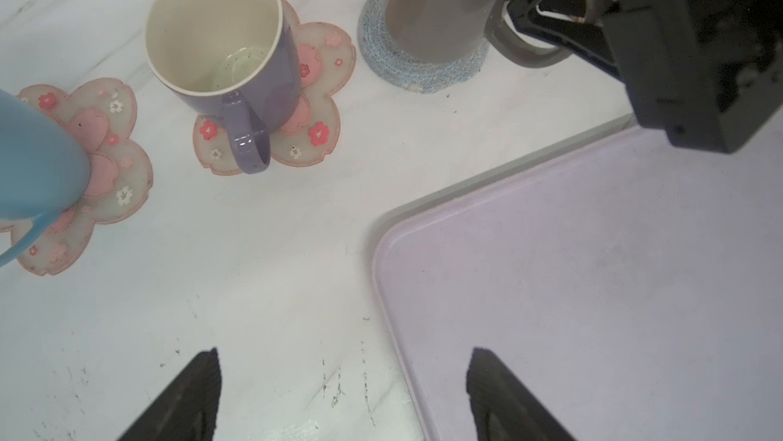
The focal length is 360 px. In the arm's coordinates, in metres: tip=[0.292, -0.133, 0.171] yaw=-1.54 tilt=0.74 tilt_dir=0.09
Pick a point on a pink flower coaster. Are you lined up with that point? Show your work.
Pink flower coaster: at (94, 113)
Spot straight below the gripper: (360, 313)
Gap right in the image ≈ -0.222 m
Gap up in the image ≈ 0.150 m
Image right, in the arm's axes = (cos(yaw), sin(yaw)) = (cos(-1.54), sin(-1.54)) = (0.031, -1.000)
Image up, in the arm's axes = (-sin(yaw), cos(yaw)) = (1.000, 0.031)
Move = gap right × image right + gap up × image up = -0.222 × (0.031, -1.000) + 0.150 × (1.000, 0.031) = (0.143, 0.227) m
Goal = tip + move = (0.292, -0.133) + (0.143, 0.227) = (0.435, 0.094) m
Length of the move = √(0.143² + 0.227²) = 0.268 m
Lined up (within 0.02 m)? 0.268 ≥ 0.02, so no
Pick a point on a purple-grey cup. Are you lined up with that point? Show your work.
Purple-grey cup: at (221, 49)
Spot straight below the gripper: (360, 313)
Gap right in the image ≈ -0.106 m
Gap up in the image ≈ 0.187 m
Image right, in the arm's axes = (cos(yaw), sin(yaw)) = (cos(-1.54), sin(-1.54)) = (0.031, -1.000)
Image up, in the arm's axes = (-sin(yaw), cos(yaw)) = (1.000, 0.031)
Move = gap right × image right + gap up × image up = -0.106 × (0.031, -1.000) + 0.187 × (1.000, 0.031) = (0.184, 0.112) m
Goal = tip + move = (0.292, -0.133) + (0.184, 0.112) = (0.476, -0.021) m
Length of the move = √(0.184² + 0.112²) = 0.215 m
Lined up (within 0.02 m)? 0.215 ≥ 0.02, so no
